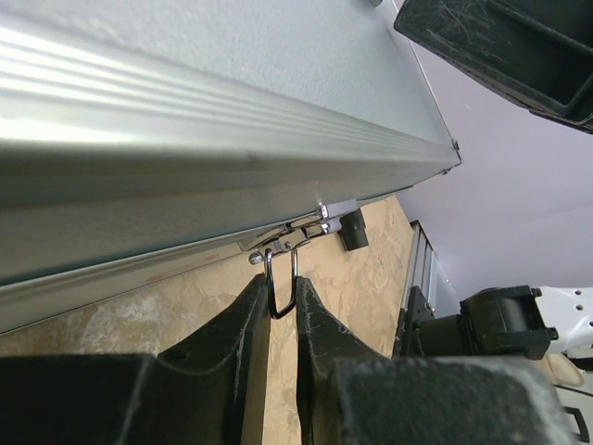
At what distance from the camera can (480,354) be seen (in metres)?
0.407

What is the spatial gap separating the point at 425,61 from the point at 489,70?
0.495m

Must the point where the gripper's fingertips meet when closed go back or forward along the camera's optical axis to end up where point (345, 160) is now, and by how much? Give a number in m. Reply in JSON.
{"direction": "back", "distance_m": 0.056}

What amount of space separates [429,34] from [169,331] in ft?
0.643

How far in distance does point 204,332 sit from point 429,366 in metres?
0.068

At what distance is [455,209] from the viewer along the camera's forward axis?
0.685 meters

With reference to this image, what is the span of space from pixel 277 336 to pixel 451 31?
221mm

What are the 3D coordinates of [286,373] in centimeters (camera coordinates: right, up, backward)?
(-1.2, -10.9, -26.6)

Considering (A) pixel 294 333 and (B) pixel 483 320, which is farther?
(B) pixel 483 320

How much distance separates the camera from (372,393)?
32 mm

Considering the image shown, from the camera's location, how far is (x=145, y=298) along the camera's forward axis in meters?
0.195

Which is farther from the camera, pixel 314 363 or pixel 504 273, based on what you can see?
pixel 504 273

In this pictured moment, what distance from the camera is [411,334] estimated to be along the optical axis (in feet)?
1.522

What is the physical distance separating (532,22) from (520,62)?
0.015m

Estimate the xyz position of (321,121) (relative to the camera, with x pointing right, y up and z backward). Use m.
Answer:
(0.005, 0.025, -0.086)

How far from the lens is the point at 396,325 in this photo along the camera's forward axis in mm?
466

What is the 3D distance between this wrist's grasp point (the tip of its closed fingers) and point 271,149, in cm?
8.9

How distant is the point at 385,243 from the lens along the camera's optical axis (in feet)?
1.780

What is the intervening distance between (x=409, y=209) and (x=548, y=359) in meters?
0.443

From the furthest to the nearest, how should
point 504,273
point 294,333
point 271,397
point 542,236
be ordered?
point 504,273 > point 542,236 > point 294,333 > point 271,397

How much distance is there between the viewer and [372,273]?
0.463 metres

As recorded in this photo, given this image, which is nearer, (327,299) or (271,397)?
(271,397)

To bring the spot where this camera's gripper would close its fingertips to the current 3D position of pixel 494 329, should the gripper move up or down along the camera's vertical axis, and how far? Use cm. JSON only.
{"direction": "down", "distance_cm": 9.0}

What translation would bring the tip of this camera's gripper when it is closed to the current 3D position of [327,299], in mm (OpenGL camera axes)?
(32, -47, -201)

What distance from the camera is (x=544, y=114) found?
158mm

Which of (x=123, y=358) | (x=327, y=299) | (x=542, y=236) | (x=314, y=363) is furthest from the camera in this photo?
(x=542, y=236)

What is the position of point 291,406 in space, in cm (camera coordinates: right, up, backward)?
(-0.8, -13.0, -25.8)
